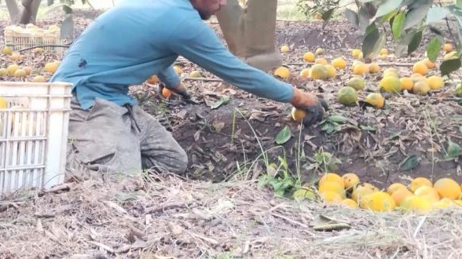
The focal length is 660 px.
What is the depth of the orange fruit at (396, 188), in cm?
335.7
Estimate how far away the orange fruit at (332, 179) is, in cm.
343.9
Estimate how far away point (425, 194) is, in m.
3.147
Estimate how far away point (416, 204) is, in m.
2.895
